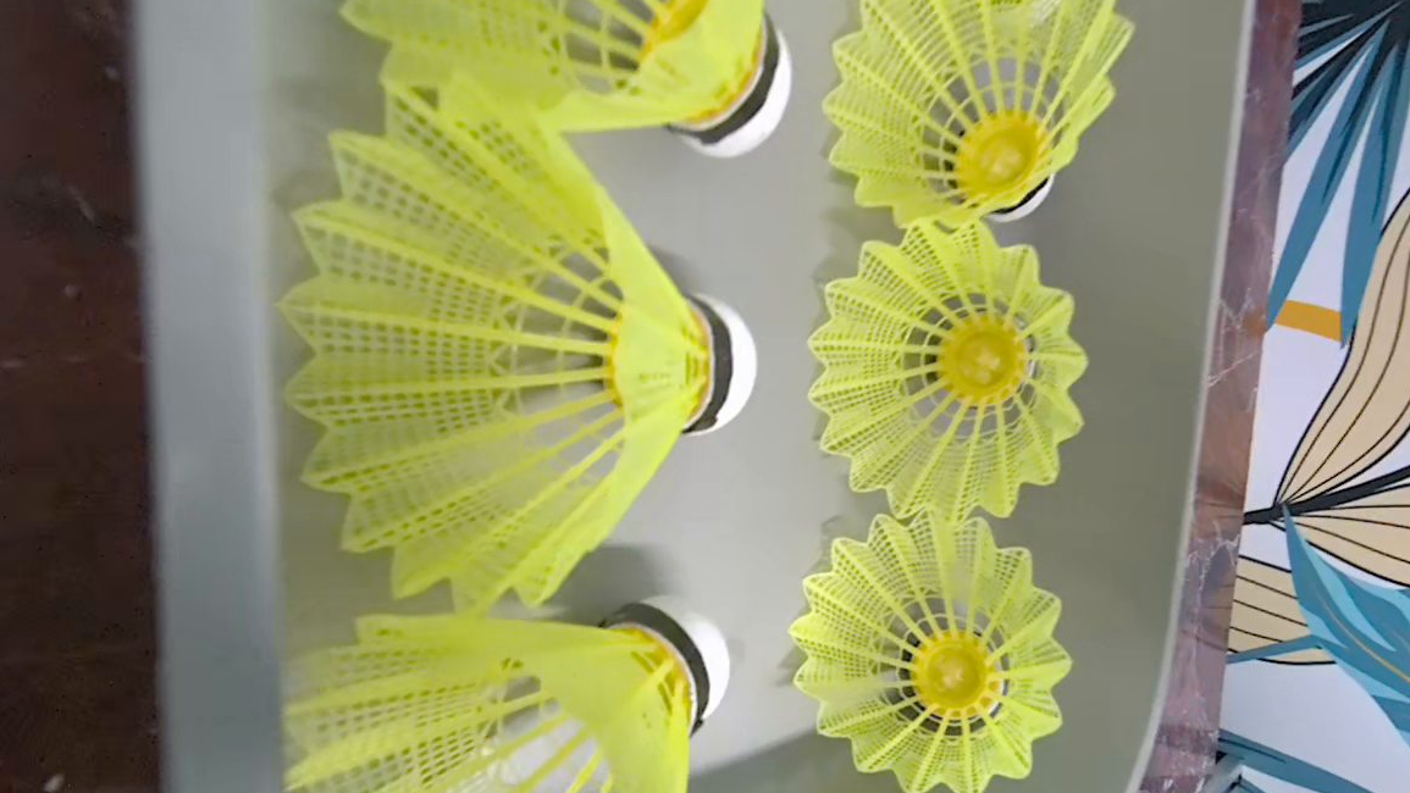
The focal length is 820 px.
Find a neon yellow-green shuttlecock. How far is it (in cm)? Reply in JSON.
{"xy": [945, 350], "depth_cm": 21.8}
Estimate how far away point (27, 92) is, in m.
0.103
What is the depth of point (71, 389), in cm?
11.0
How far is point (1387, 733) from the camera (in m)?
0.519
